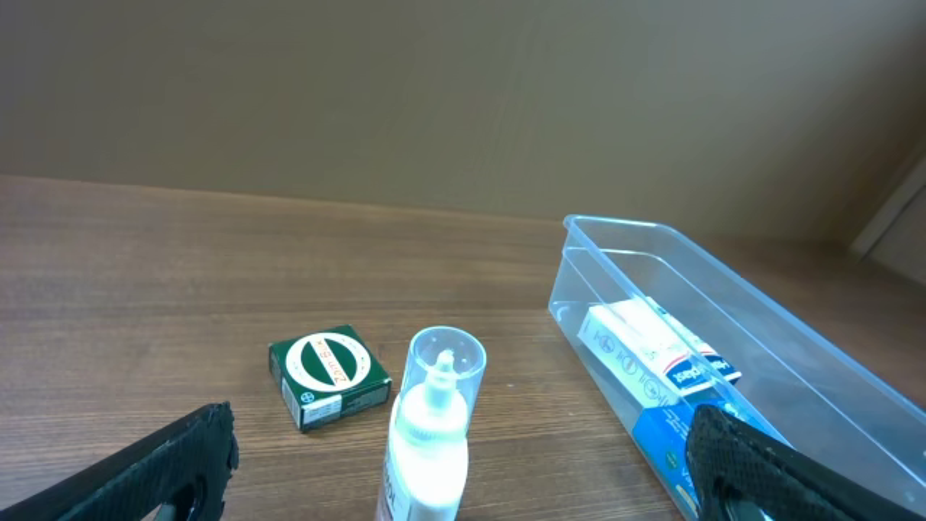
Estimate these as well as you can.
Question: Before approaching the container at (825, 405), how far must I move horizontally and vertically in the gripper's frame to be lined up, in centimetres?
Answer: right by 25.0 centimetres / down by 15.8 centimetres

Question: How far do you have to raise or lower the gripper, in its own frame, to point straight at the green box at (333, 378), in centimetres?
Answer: down by 13.4 centimetres

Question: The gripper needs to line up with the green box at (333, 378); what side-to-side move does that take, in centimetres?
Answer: left by 8.5 centimetres

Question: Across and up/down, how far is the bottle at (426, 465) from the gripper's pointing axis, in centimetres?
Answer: left by 1.3 centimetres / down by 7.7 centimetres

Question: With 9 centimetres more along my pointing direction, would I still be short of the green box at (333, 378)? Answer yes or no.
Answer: yes

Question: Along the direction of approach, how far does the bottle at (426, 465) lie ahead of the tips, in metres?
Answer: 0.056 metres

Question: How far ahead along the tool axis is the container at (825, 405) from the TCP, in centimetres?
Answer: 17.4 centimetres

